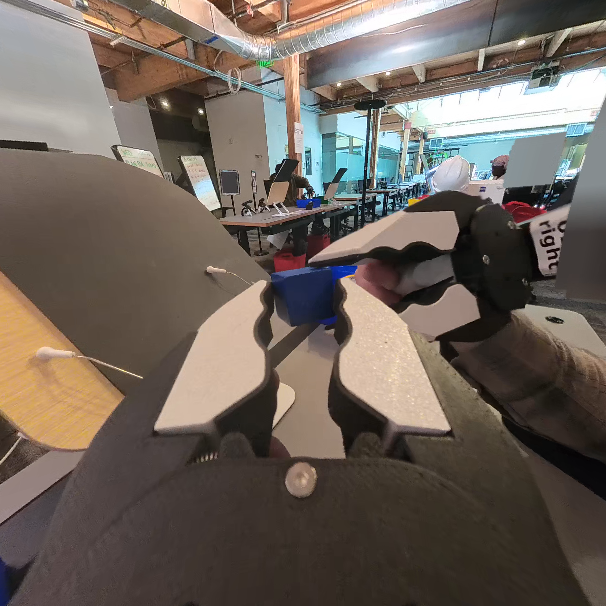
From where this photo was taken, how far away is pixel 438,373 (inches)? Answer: Approximately 3.0 in.
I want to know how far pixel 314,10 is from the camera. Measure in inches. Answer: Approximately 136.9 in.
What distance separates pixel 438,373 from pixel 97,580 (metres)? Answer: Approximately 0.083 m.
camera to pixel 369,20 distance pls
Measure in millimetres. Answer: Approximately 2944 mm.
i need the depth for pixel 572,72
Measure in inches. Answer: Approximately 177.2 in.
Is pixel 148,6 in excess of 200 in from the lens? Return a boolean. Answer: False
